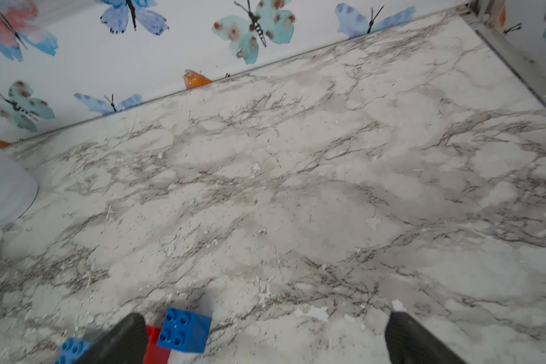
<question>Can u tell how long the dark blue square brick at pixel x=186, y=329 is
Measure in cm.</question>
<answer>4.5cm</answer>
